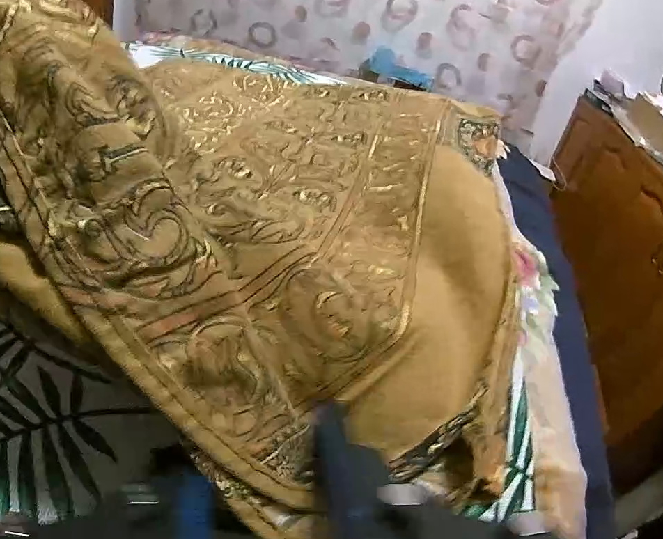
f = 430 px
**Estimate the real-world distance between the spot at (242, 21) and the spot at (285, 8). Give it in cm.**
The estimated distance from the spot at (285, 8) to the spot at (242, 21) is 22.1 centimetres.

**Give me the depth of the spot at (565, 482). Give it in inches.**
The camera is separated from the spot at (565, 482) by 15.3 inches.

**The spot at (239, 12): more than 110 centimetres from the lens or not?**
yes

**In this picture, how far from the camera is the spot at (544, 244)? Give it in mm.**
The estimated depth of the spot at (544, 244) from the camera is 812 millimetres.

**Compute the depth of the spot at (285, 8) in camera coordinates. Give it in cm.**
The distance from the camera to the spot at (285, 8) is 175.0 centimetres.

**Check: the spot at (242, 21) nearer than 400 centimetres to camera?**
yes

